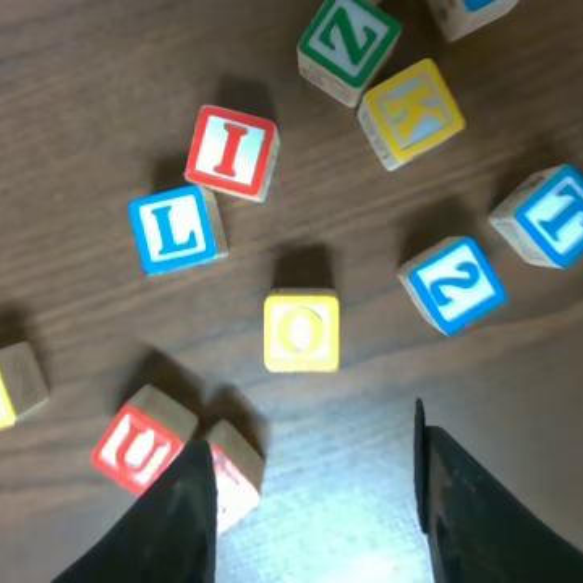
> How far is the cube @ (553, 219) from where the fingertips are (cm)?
15.7
